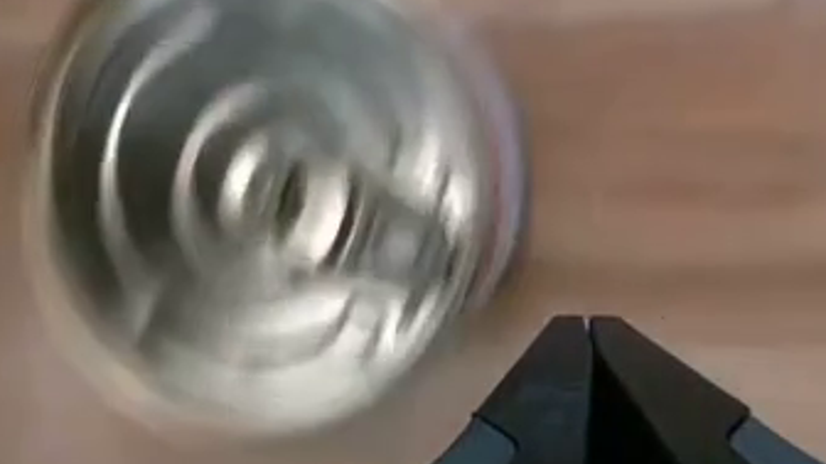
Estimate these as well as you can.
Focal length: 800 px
(1) Estimate the gripper-frame move that brings the fingertips to the tin at [279, 187].
A. left 5.0 cm / up 1.3 cm / forward 3.0 cm
B. right 5.0 cm / up 1.3 cm / forward 3.0 cm
Solution: A. left 5.0 cm / up 1.3 cm / forward 3.0 cm
